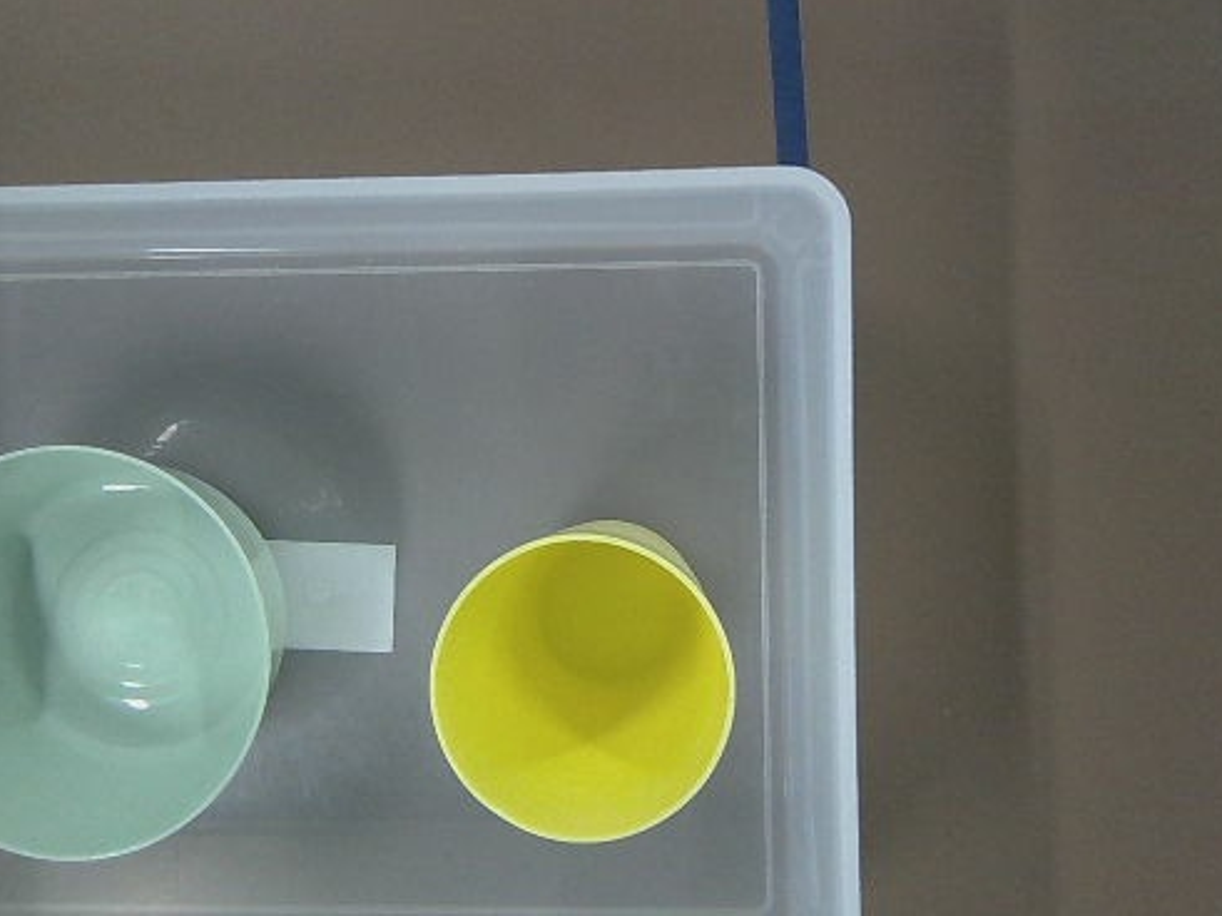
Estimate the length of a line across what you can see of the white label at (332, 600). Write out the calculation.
Physical size ≈ 3.5 cm
Opposite edges: (332, 543), (332, 650)
Size in the image = 650 - 543 = 107 px
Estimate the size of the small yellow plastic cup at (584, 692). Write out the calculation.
Physical size ≈ 8.1 cm
Opposite edges: (514, 551), (652, 827)
Size in the image = √((652 - 514)² + (827 - 551)²) = 309 px
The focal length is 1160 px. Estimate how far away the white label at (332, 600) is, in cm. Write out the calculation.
Distance = focal length · physical size / size in the image = 1160 · 3.5 / 107 = 37.9 cm
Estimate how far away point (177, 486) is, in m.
0.366
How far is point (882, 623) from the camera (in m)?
0.370
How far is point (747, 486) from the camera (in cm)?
37.0
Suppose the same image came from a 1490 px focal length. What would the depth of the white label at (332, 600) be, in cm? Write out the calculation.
Distance = focal length · physical size / size in the image = 1490 · 3.5 / 107 = 48.7 cm
